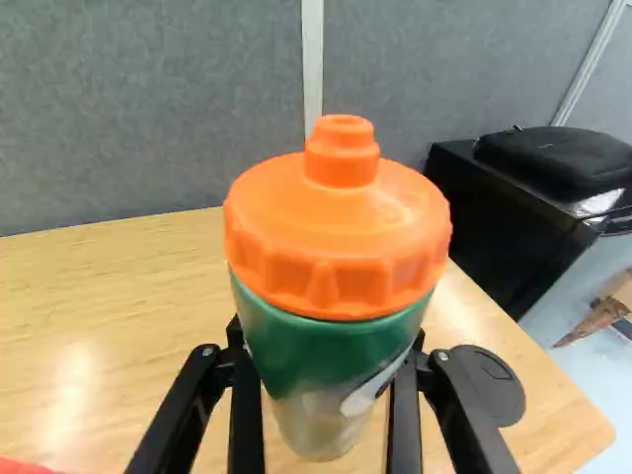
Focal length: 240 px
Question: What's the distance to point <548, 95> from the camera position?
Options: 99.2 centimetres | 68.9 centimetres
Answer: 68.9 centimetres

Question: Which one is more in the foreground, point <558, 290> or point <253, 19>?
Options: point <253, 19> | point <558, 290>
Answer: point <253, 19>

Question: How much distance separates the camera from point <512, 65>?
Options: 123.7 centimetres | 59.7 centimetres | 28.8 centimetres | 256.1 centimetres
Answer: 59.7 centimetres

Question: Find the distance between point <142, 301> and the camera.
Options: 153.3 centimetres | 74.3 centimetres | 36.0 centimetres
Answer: 36.0 centimetres

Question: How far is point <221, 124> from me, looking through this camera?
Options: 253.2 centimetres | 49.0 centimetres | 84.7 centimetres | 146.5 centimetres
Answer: 49.0 centimetres

